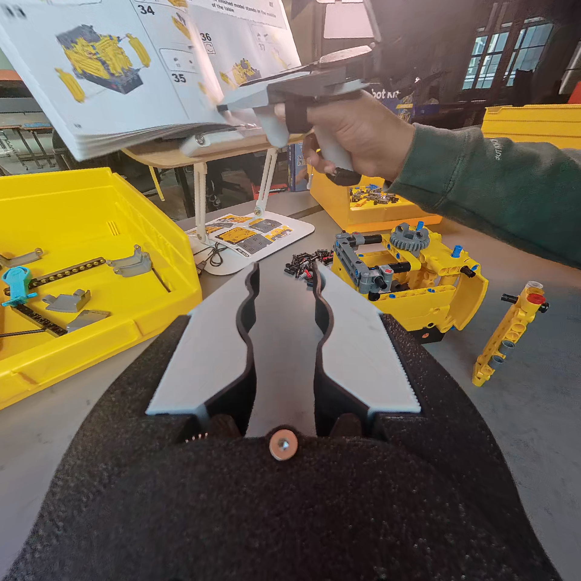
(1) Which has the larger distance to the camera, point (546, 83) or point (422, 166)?
Solution: Point (546, 83).
(2) Would you say point (61, 56) or point (96, 160) is farther from the camera?
Solution: Point (96, 160).
(3) what depth is point (357, 111) at
Round it.
Solution: 23 centimeters.
